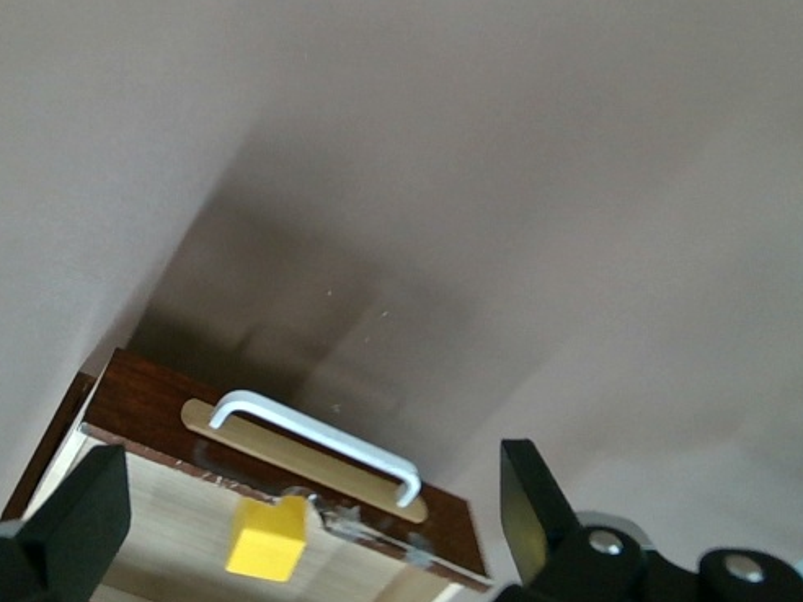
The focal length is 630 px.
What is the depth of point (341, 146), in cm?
50.5
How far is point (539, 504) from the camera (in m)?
0.119
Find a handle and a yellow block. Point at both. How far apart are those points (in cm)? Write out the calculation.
Handle: pixel (244, 400), depth ≈ 44.0 cm
Yellow block: pixel (268, 534), depth ≈ 46.4 cm
Gap in the image plane ≈ 10.7 cm
Depth gap = 46.4 - 44.0 = 2.4 cm
Total distance = sqrt(gap in the image plane^2 + depth gap^2) = sqrt(10.7^2 + 2.4^2) = 11.0 cm
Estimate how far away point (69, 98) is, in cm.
48.1
